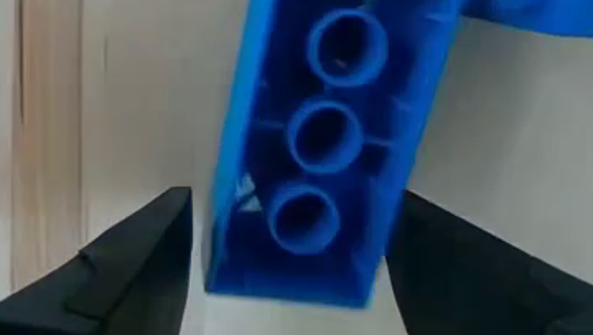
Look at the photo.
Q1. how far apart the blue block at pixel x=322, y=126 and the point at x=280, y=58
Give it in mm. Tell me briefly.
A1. That's roughly 15 millimetres.

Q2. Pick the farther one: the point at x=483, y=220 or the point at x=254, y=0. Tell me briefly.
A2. The point at x=483, y=220 is further away.

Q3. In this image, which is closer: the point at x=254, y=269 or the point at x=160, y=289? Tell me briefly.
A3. It looks like the point at x=160, y=289 is nearer.

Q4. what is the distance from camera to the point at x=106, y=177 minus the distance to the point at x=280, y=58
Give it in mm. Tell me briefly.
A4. By about 23 millimetres.

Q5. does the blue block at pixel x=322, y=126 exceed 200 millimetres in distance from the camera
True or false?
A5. False

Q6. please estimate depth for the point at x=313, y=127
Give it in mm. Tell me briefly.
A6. Somewhere near 97 millimetres.

